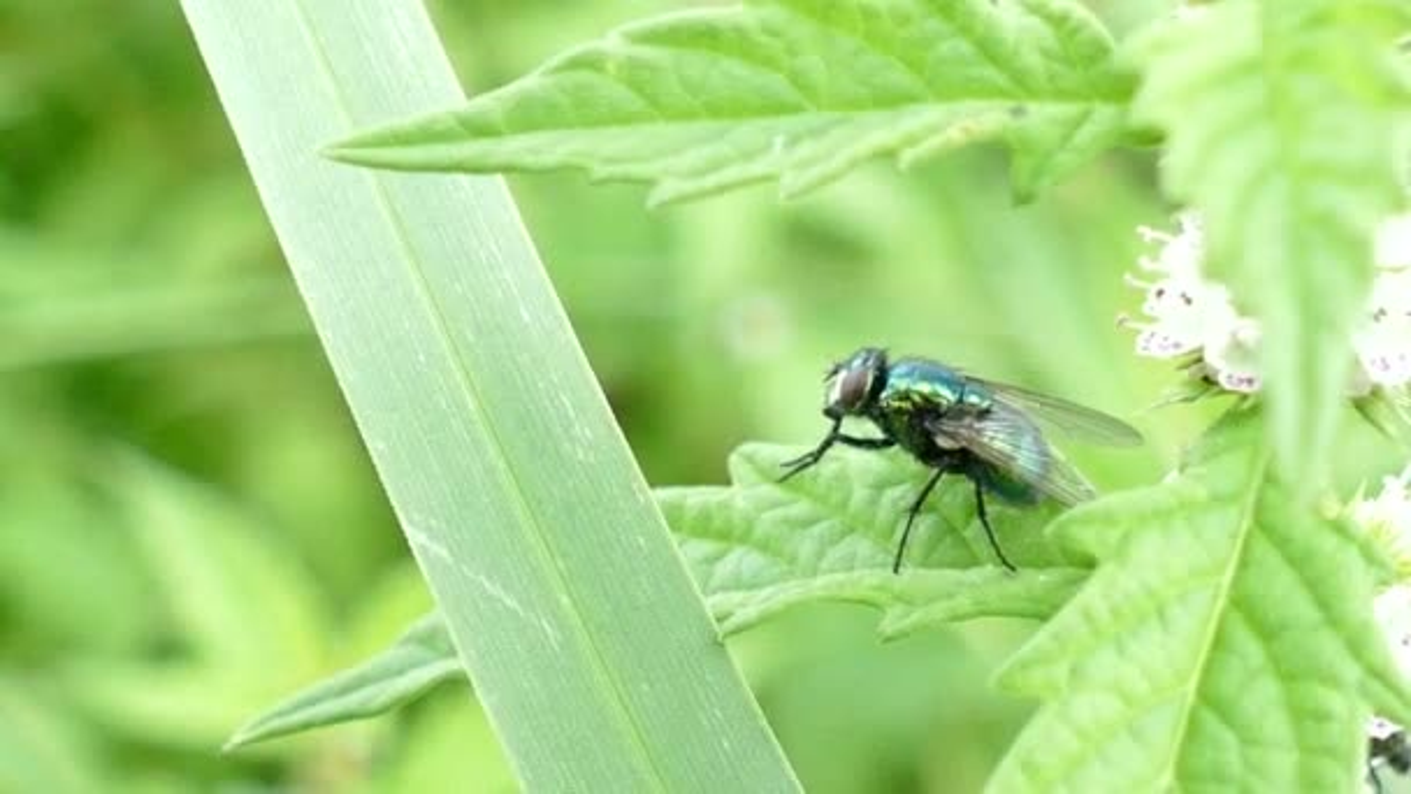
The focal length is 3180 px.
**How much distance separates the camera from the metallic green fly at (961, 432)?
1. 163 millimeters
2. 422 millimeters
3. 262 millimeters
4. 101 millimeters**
4.

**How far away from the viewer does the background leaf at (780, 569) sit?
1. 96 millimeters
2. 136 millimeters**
1.

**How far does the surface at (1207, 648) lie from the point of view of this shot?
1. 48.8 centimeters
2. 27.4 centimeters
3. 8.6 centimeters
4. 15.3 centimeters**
3.

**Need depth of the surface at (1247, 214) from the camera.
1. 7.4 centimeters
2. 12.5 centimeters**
1.

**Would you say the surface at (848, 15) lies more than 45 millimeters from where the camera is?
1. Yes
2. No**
1.

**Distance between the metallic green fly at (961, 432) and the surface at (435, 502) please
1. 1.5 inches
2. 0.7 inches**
2.

